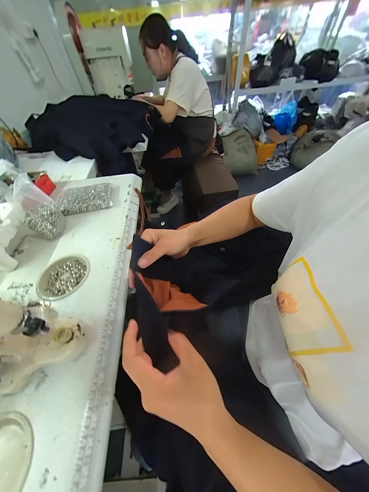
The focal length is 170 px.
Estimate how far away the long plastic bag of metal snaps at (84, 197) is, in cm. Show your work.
Opposite edges: (56, 203), (110, 196)
True size ≈ 18.2 cm
Apparent size = √((110 - 56)² + (203 - 196)²) = 54 px
Distance from the camera = focal length · true size / apparent size = 170 · 18.2 / 54 = 57.3 cm
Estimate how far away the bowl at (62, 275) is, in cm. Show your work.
Opposite edges: (39, 297), (85, 257)
True size ≈ 15.1 cm
Apparent size = √((85 - 39)² + (297 - 257)²) = 61 px
Distance from the camera = focal length · true size / apparent size = 170 · 15.1 / 61 = 42.1 cm
